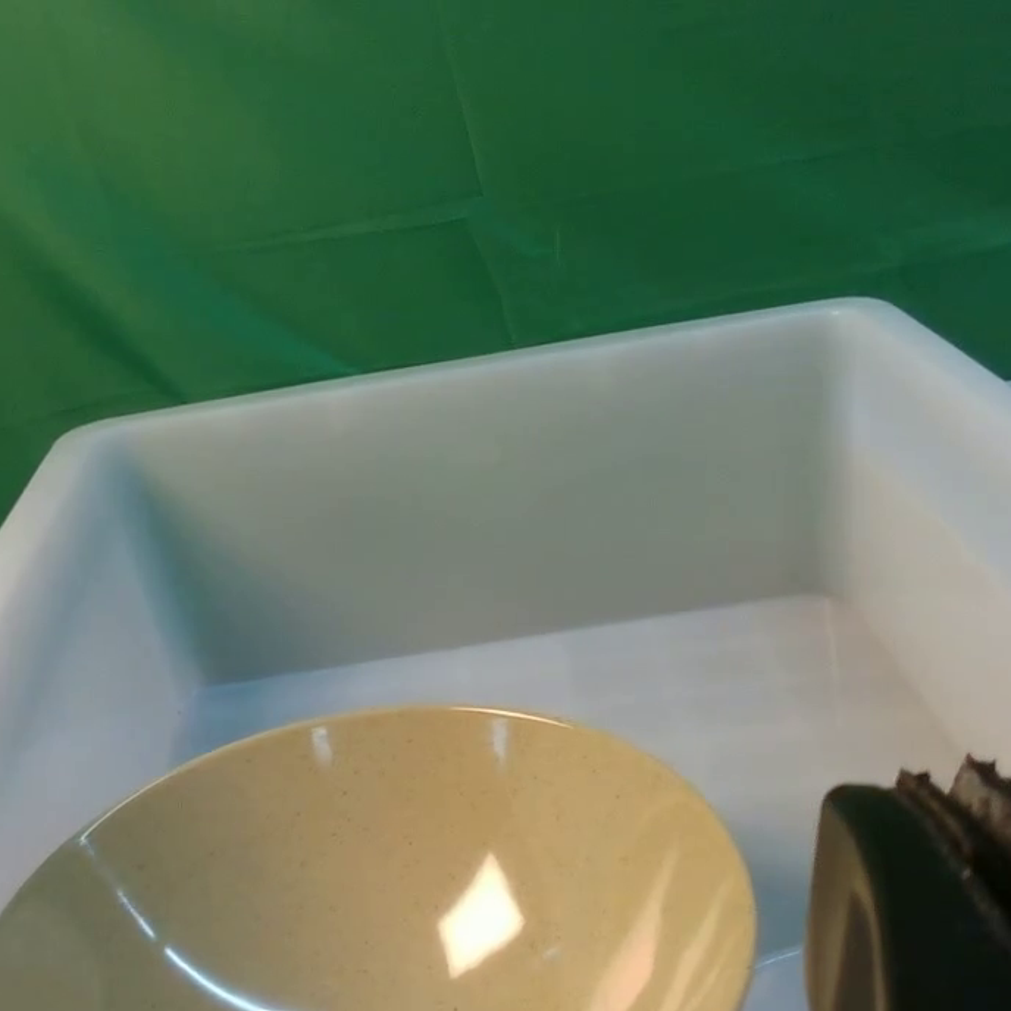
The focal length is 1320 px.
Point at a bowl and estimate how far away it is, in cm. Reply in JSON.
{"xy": [419, 879], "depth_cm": 46.1}
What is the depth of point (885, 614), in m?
0.628
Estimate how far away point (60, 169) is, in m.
0.669
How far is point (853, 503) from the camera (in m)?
0.654
